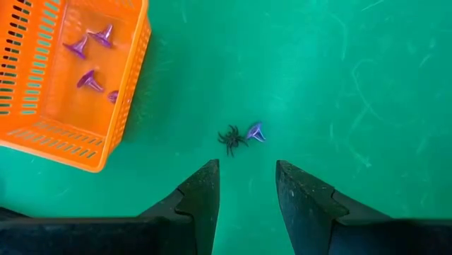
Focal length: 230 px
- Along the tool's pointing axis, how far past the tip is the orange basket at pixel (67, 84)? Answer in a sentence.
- It's 0.138 m.
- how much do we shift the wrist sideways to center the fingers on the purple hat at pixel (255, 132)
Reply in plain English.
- For the purple hat at pixel (255, 132): 0.019 m to the right.
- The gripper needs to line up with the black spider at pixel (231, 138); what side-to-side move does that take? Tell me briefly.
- From here, 0.007 m to the left.
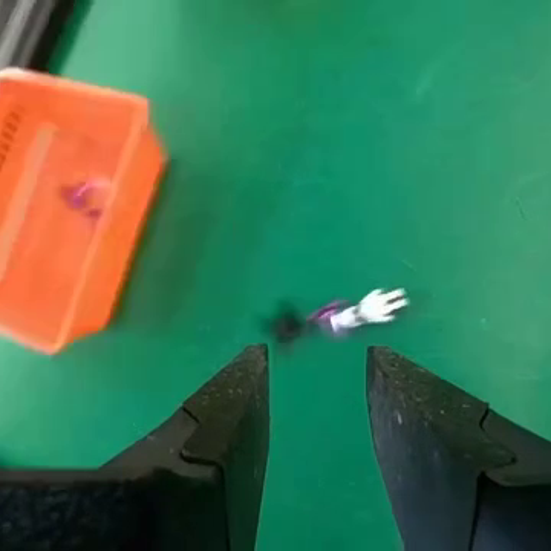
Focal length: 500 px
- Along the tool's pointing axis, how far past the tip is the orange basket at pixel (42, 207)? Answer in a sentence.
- It's 0.248 m.
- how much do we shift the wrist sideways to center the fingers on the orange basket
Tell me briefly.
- For the orange basket: 0.175 m to the left.
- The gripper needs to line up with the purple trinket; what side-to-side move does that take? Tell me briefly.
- From here, 0.141 m to the left.
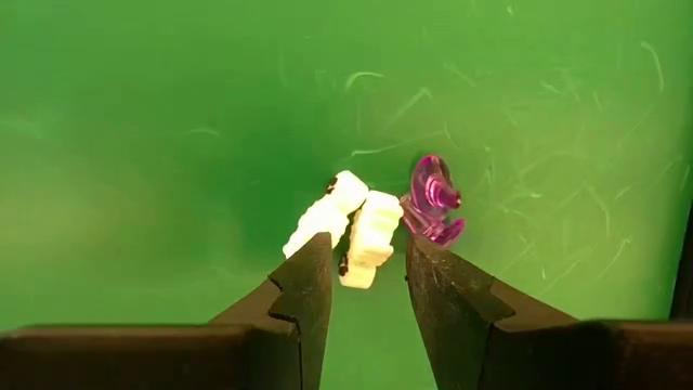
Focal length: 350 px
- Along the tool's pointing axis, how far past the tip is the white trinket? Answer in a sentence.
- It's 0.008 m.
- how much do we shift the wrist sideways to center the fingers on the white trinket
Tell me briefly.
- For the white trinket: 0.003 m to the left.
